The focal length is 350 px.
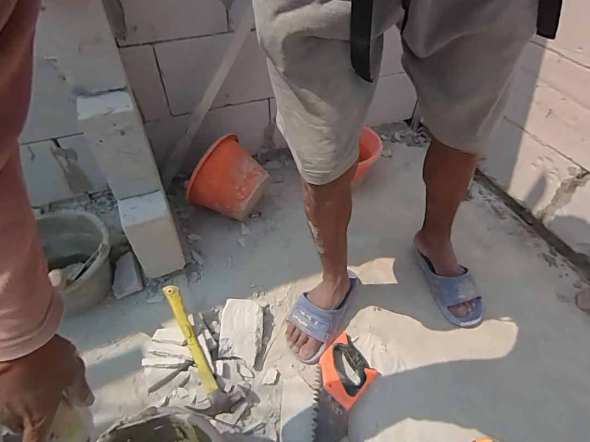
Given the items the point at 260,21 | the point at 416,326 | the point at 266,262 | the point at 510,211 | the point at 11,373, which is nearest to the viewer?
the point at 11,373

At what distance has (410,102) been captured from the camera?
4.481 ft

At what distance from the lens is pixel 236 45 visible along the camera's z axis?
0.907m

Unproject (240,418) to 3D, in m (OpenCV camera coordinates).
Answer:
(-0.108, 0.391, 0.682)

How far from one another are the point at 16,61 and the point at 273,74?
0.952 feet

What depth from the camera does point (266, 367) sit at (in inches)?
30.20

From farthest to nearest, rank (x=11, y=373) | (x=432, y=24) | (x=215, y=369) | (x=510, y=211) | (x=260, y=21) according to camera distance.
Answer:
(x=510, y=211) > (x=215, y=369) > (x=432, y=24) > (x=260, y=21) > (x=11, y=373)

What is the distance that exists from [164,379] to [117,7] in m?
0.803

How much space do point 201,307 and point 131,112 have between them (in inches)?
18.34

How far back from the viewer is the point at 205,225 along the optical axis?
1.050 metres

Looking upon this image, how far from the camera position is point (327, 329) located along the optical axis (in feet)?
2.601

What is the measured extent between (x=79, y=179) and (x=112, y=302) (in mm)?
401

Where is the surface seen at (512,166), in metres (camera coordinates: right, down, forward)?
(0.648, -0.161, 1.047)

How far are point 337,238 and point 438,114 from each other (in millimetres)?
283

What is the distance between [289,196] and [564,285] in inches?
31.50

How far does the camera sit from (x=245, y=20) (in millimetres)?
879

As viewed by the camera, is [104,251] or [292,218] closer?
[104,251]

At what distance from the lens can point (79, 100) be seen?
2.213ft

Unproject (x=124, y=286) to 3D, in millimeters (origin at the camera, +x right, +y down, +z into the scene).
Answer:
(-417, 162, 860)

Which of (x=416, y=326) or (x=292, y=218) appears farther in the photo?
(x=292, y=218)

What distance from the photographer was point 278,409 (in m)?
0.704

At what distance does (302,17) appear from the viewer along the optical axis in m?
0.405

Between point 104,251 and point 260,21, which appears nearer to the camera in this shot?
point 260,21
